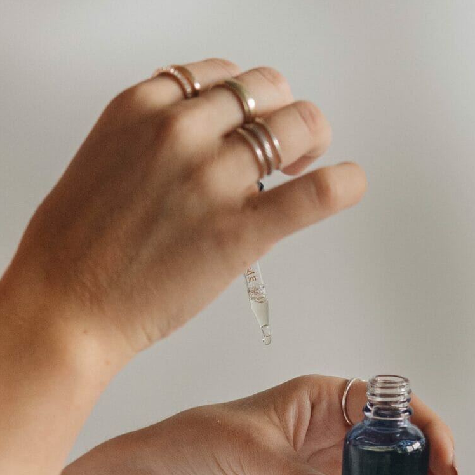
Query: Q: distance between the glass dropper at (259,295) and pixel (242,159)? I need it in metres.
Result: 0.113 meters
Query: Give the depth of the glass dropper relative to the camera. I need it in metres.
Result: 0.655 meters
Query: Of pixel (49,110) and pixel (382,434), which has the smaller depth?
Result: pixel (382,434)
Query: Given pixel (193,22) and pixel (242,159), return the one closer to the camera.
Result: pixel (242,159)
